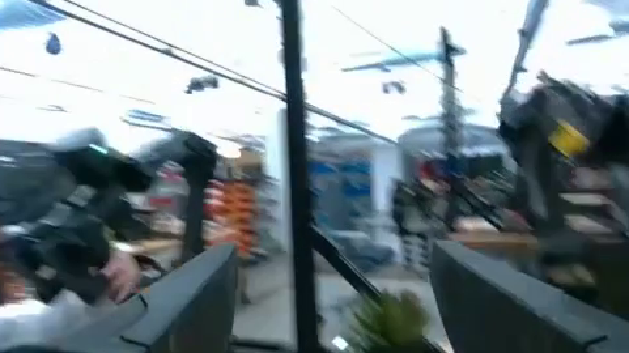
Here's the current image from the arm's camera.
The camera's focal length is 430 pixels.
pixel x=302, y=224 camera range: 26.5 inches
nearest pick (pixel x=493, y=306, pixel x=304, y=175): Pixel x=493, y=306
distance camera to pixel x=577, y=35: 151.7 inches
